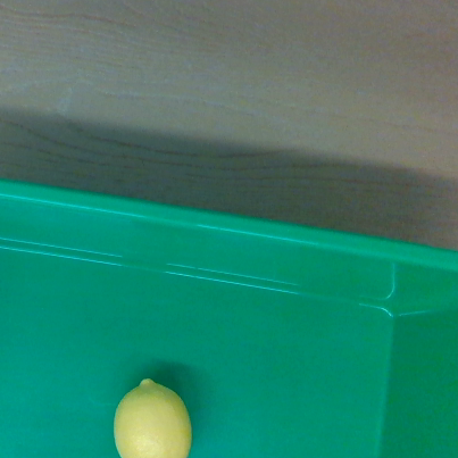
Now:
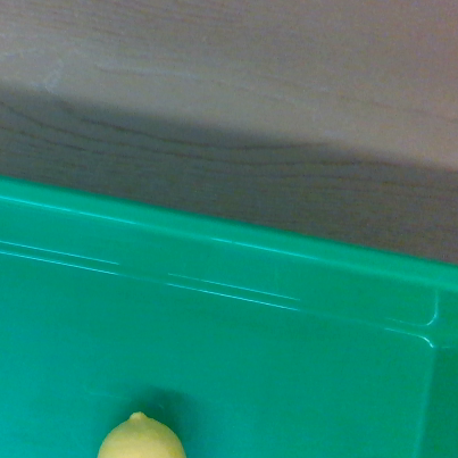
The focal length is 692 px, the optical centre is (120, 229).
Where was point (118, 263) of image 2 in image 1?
[125, 256]
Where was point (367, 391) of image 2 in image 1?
[339, 356]
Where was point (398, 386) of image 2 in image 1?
[364, 351]
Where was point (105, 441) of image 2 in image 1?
[120, 402]
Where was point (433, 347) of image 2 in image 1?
[392, 316]
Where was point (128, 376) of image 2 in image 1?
[137, 352]
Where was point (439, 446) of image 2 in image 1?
[400, 398]
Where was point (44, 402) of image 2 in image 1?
[67, 376]
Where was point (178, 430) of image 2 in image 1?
[181, 395]
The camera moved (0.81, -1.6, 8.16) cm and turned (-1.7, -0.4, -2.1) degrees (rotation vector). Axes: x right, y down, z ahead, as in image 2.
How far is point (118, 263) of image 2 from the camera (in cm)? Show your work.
Same point in image 1: (125, 256)
Lens distortion: small
Without the rotation = (125, 256) rotated by (1.7, 0.4, 2.1) degrees = (129, 236)
Disparity in y = 236 - 263 = -27 px
Pixels from centre = 236 - 229 = 7 px
Depth = (focal length * move down - pixels from centre * move ahead) / disparity = (692 * (-1.6) - 7 * 8.16) / (-27) = (-1107.2 - 57.12) / (-27) = -1164.32 / (-27) = 43.1 cm
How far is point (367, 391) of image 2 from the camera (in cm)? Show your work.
Same point in image 1: (339, 356)
Lens distortion: small
Without the rotation = (339, 356) rotated by (1.7, 0.4, 2.1) degrees = (339, 343)
Disparity in y = 343 - 391 = -48 px
Pixels from centre = 343 - 229 = 114 px
Depth = (focal length * move down - pixels from centre * move ahead) / disparity = (692 * (-1.6) - 114 * 8.16) / (-48) = (-1107.2 - 930.24) / (-48) = -2037.44 / (-48) = 42.4 cm
